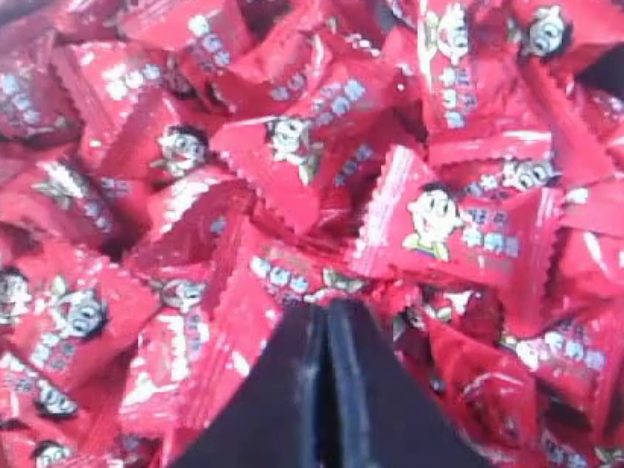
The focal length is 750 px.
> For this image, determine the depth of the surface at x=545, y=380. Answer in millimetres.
173 mm
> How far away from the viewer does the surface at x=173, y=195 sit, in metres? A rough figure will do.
0.18 m
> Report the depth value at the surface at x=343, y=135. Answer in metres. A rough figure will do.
0.17 m
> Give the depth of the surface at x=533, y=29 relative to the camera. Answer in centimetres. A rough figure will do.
16 cm
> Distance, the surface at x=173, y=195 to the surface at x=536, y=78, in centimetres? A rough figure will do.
9 cm
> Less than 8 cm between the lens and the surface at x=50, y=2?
nope
